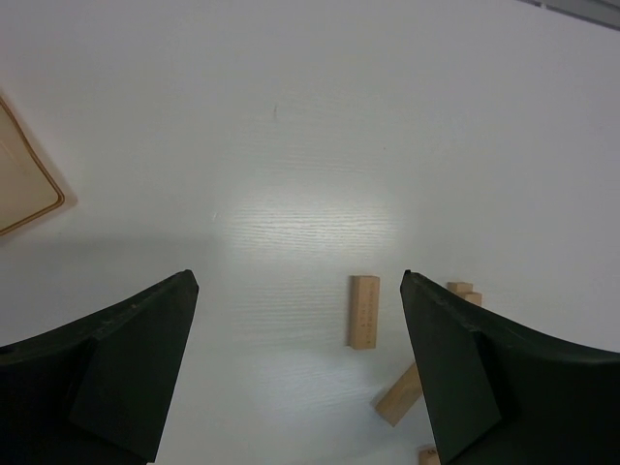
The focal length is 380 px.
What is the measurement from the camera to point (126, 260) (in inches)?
12.48

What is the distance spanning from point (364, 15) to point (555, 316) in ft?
1.479

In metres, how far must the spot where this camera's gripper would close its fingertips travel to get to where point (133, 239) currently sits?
0.224

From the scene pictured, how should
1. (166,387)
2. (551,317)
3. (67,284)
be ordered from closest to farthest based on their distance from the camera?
1. (166,387)
2. (67,284)
3. (551,317)

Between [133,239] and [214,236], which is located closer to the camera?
[133,239]

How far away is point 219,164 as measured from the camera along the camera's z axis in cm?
34.2

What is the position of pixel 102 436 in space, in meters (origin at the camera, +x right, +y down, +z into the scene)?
(-0.047, 0.046, 0.084)

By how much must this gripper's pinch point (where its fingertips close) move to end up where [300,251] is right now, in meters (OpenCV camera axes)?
(-0.006, 0.000, 0.224)

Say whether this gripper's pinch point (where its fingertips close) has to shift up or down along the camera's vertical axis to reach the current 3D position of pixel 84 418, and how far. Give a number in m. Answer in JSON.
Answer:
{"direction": "down", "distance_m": 0.020}

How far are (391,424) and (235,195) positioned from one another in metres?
0.293

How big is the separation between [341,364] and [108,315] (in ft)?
1.076

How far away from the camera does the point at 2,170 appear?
284 mm

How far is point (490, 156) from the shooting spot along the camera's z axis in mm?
456

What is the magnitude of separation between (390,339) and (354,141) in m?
0.216

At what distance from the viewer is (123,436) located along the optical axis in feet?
0.306

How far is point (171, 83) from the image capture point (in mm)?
325

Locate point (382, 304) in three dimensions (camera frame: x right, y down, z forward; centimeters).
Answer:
(7.4, 7.7, 41.0)

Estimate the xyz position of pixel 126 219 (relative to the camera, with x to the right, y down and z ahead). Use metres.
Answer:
(-0.157, -0.011, 0.316)

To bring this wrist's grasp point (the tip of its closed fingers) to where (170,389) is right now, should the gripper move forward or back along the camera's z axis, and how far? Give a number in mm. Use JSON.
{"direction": "back", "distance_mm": 24}

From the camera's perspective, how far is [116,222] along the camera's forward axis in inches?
12.34

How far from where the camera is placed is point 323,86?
37.6 centimetres

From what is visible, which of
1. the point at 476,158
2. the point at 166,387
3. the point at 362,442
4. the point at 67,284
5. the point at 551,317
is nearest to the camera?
the point at 166,387

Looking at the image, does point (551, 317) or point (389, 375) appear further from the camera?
point (551, 317)

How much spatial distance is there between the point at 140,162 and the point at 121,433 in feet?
0.885

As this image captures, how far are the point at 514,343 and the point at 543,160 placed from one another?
0.501m

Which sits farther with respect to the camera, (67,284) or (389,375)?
(389,375)

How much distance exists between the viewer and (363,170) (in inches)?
15.58
